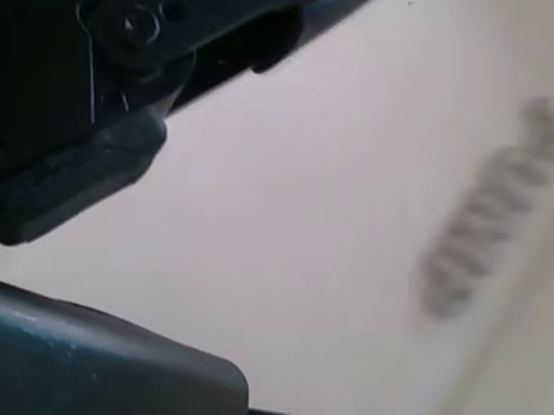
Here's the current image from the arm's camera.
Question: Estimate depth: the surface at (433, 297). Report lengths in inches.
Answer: 41.0in

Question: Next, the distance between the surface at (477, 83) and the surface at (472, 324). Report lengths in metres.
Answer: 0.366m

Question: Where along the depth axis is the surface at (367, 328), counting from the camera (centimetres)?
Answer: 100.1cm

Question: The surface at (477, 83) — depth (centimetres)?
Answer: 104.4cm

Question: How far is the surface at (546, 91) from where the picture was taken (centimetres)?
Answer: 109.2cm

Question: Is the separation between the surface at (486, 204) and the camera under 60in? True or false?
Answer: true

